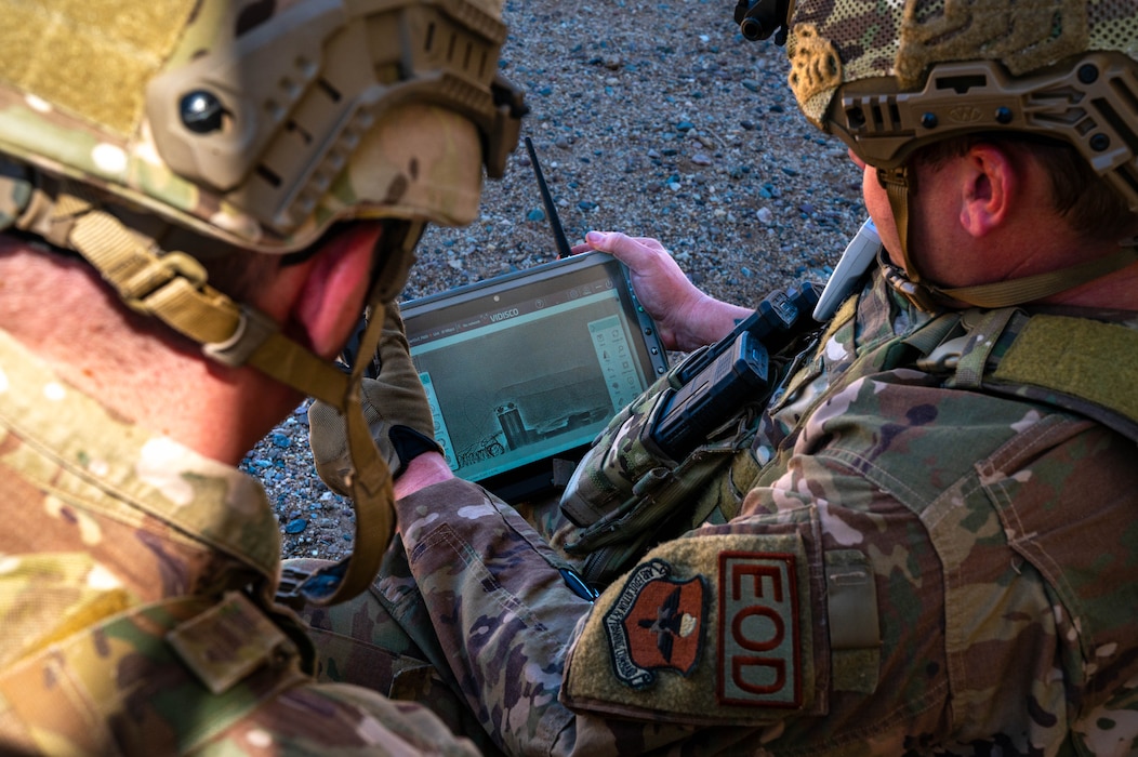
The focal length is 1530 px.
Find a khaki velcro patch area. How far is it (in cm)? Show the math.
Location: (709, 633)
Edge pixels: (561, 690), (823, 592)
Size in pixels = sqrt((823 - 561)^2 + (690 - 592)^2) = 280 px
True size ≈ 15.7 cm
Depth = focal length * true size / size in pixels = 1530 * 15.7 / 280 = 85.8 cm
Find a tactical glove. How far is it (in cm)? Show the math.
Location: (379, 410)
Edge pixels: (333, 490), (401, 319)
Size in pixels = sqrt((401 - 333)^2 + (490 - 319)^2) = 184 px
True size ≈ 13.2 cm
Depth = focal length * true size / size in pixels = 1530 * 13.2 / 184 = 109.8 cm
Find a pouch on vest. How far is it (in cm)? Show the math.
Location: (661, 459)
Edge pixels: (577, 555), (759, 345)
Size in pixels = sqrt((759 - 577)^2 + (555 - 345)^2) = 278 px
True size ≈ 19.9 cm
Depth = focal length * true size / size in pixels = 1530 * 19.9 / 278 = 109.5 cm
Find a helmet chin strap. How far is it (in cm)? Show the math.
Location: (236, 345)
Edge pixels: (38, 174), (393, 499)
Size in pixels = sqrt((393 - 38)^2 + (499 - 174)^2) = 481 px
True size ≈ 22.6 cm
Depth = focal length * true size / size in pixels = 1530 * 22.6 / 481 = 71.9 cm
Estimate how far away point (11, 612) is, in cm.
68.6
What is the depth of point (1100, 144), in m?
0.84
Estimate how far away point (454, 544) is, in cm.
102.8
